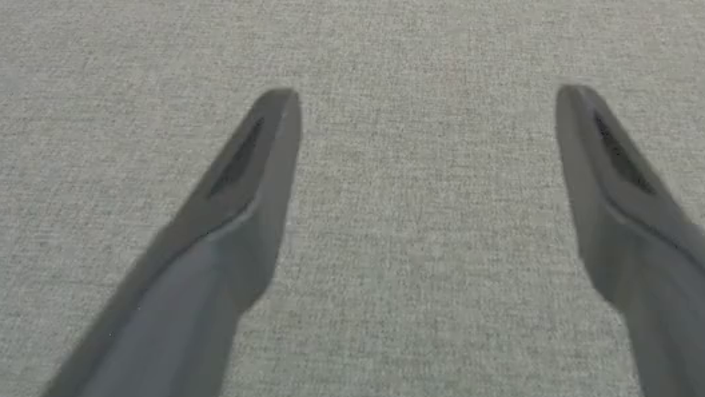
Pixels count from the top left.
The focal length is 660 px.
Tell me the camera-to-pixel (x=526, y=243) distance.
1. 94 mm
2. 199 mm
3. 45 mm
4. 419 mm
2
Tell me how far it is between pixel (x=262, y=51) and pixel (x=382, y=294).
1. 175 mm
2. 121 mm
2
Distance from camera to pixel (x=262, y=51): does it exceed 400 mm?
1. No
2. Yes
1
